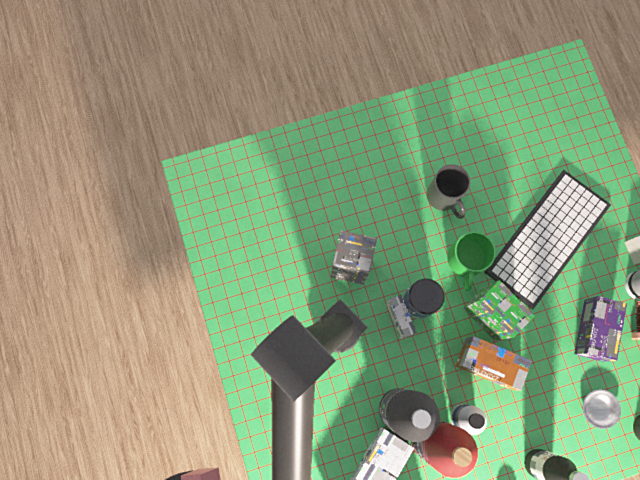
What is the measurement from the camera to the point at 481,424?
128.7cm

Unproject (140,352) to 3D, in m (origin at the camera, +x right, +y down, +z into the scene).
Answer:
(-0.573, 0.359, 2.123)

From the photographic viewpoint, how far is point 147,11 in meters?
2.36

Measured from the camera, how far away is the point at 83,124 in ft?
7.46

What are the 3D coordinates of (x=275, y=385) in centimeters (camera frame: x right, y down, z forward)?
(-5.3, 17.5, 79.8)

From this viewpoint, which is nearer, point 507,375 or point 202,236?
point 507,375

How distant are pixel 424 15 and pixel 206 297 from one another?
1.43m

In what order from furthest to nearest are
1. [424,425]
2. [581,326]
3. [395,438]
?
1. [581,326]
2. [395,438]
3. [424,425]

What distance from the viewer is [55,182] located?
2233 millimetres

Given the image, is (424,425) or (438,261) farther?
(438,261)

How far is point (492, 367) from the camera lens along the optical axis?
1356 mm

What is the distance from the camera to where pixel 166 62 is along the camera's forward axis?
2319 millimetres

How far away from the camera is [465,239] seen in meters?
1.47

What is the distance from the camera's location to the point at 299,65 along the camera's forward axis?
2.32m

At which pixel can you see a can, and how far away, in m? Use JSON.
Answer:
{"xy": [424, 298], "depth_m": 1.349}

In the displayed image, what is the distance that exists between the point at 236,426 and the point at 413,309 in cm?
44.8

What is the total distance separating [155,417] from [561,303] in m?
1.29

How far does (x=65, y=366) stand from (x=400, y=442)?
1245 mm

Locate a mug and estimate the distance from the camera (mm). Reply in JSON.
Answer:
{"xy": [450, 186], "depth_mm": 1505}
